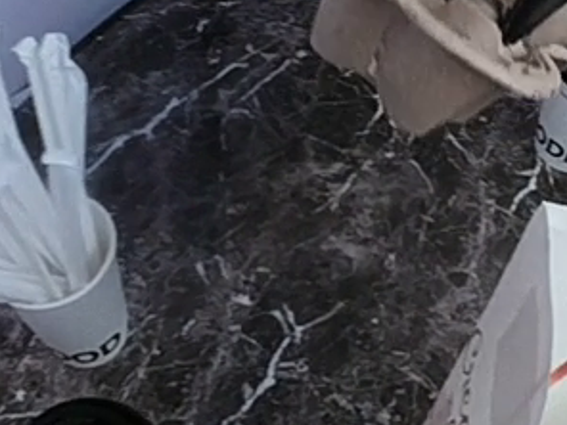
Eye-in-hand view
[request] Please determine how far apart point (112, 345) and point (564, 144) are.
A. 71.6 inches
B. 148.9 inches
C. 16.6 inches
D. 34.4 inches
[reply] C
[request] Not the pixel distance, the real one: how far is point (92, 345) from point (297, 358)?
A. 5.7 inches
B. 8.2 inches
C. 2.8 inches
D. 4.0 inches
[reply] A
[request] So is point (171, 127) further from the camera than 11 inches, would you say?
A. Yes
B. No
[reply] A
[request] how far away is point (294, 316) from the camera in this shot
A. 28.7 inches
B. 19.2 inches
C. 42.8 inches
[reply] B
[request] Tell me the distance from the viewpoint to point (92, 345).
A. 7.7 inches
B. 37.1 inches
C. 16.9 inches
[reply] C
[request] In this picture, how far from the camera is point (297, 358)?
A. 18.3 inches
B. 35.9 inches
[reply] A
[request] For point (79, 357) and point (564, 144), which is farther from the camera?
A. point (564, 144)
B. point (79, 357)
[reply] A
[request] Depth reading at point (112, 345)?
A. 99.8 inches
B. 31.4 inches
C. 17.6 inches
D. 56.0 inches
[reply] C
